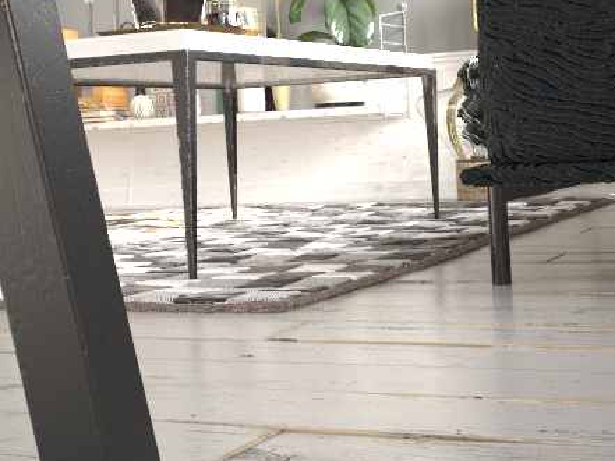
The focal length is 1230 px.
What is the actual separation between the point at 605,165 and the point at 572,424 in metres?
0.98

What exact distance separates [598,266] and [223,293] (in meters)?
0.76

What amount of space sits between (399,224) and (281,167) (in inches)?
77.4

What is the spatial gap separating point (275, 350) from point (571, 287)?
0.67m

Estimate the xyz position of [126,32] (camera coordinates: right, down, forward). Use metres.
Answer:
(-0.38, -0.41, 2.57)

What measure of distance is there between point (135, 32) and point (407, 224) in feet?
3.85

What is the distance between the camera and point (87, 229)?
0.57m

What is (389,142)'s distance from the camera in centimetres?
516

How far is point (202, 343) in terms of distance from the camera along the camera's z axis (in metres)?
1.80

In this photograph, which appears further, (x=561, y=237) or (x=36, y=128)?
(x=561, y=237)

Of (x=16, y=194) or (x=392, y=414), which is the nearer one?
(x=16, y=194)

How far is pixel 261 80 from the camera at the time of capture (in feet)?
12.0

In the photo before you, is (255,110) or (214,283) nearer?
(214,283)

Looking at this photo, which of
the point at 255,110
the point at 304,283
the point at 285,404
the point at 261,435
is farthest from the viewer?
the point at 255,110

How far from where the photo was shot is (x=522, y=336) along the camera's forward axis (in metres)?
1.69

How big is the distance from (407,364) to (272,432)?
0.36 meters

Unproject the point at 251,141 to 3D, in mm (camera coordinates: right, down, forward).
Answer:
(-246, -393, 5437)

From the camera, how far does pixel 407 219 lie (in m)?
3.69

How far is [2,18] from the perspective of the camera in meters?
0.55

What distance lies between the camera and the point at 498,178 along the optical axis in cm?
217

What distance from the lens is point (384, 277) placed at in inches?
93.7

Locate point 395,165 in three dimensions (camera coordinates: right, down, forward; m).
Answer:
(0.37, -0.27, 5.15)

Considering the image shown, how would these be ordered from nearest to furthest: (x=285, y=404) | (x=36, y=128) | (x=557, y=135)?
(x=36, y=128)
(x=285, y=404)
(x=557, y=135)
